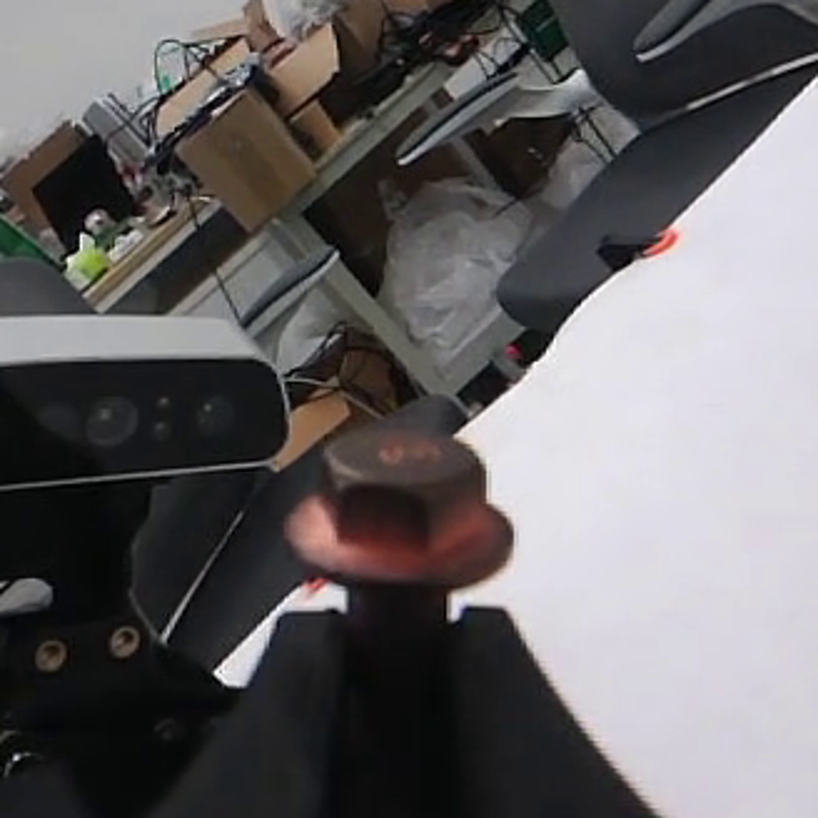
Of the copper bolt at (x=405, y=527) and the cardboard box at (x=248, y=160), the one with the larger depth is the cardboard box.
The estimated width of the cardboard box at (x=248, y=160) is 0.19 m.
